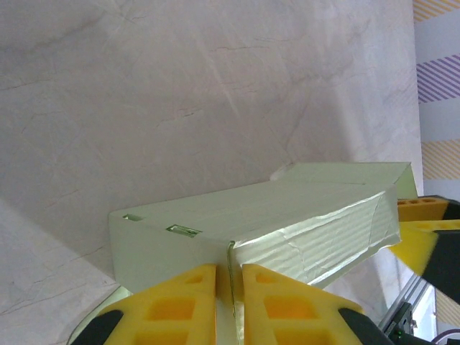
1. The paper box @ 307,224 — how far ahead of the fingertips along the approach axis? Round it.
0.02 m
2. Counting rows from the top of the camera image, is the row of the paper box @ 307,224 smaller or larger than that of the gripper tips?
smaller
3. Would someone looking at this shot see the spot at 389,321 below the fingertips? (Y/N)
Y
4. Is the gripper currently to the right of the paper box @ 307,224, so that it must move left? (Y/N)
N
